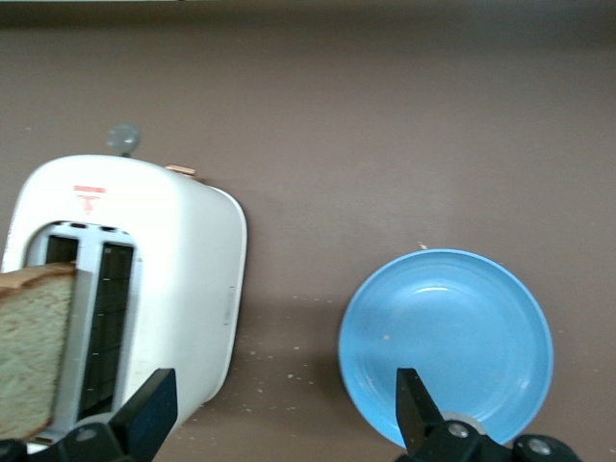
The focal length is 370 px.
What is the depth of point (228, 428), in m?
0.399
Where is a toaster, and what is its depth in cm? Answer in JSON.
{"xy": [148, 233], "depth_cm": 24.9}
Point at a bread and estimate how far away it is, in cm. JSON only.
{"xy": [35, 293], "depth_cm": 22.4}
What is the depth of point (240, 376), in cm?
40.0
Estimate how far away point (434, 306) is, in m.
0.377
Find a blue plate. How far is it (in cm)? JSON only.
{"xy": [446, 313], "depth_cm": 37.5}
